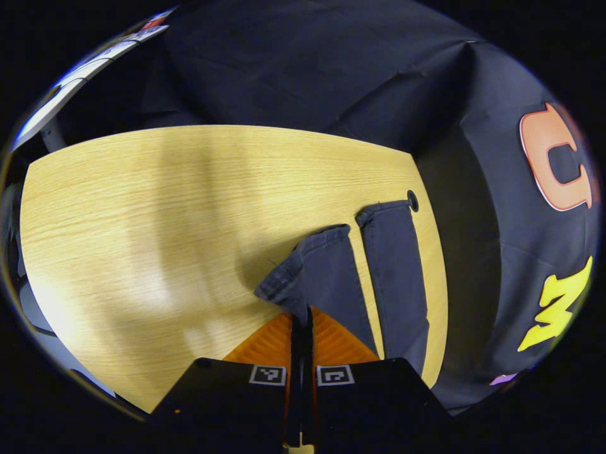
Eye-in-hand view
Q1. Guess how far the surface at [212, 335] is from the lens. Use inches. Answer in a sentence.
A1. I'd say 5.1 inches.

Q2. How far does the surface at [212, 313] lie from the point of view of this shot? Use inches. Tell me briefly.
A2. 5.3 inches or so.

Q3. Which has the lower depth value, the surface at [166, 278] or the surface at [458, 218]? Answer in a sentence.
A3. The surface at [166, 278] is the nearer one.

